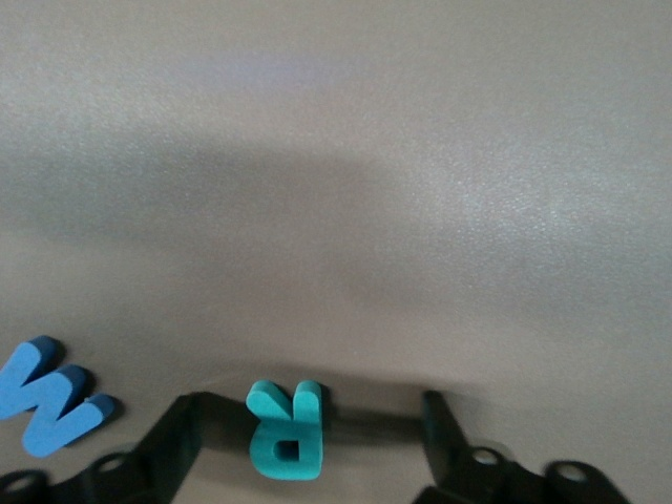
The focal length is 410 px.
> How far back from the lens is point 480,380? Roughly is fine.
Around 15 cm.
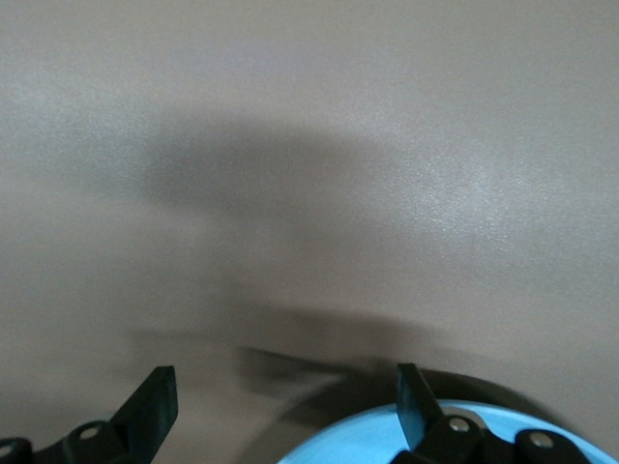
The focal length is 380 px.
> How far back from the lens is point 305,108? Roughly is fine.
Around 16 cm.
